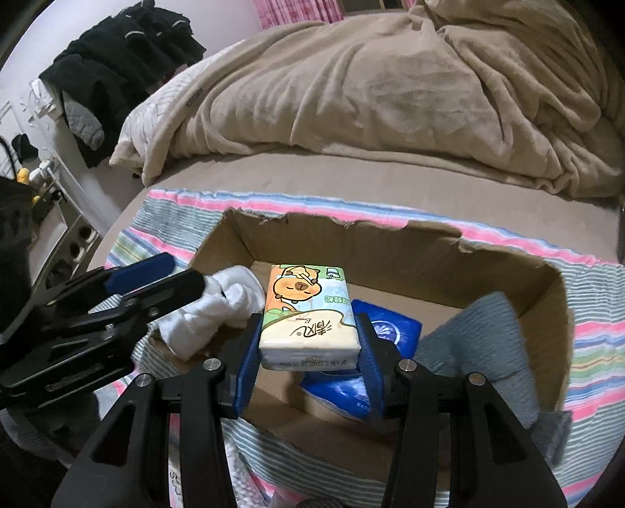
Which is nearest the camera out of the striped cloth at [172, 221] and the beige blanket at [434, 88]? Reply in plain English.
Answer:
Comparing the striped cloth at [172, 221] with the beige blanket, the nearer to the camera is the beige blanket.
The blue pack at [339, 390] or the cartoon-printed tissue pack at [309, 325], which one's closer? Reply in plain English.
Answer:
In the depth comparison of the cartoon-printed tissue pack at [309, 325] and the blue pack at [339, 390], the closer one is the cartoon-printed tissue pack.
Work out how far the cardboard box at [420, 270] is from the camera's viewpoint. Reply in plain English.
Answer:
The camera sees the cardboard box at [420, 270] at a depth of 5.7 in.
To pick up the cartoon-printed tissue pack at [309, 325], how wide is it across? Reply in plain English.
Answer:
The cartoon-printed tissue pack at [309, 325] is approximately 1.7 in in width.
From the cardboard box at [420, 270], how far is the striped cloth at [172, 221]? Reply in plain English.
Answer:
Straight-line distance, the cardboard box at [420, 270] to the striped cloth at [172, 221]: 13.5 in.
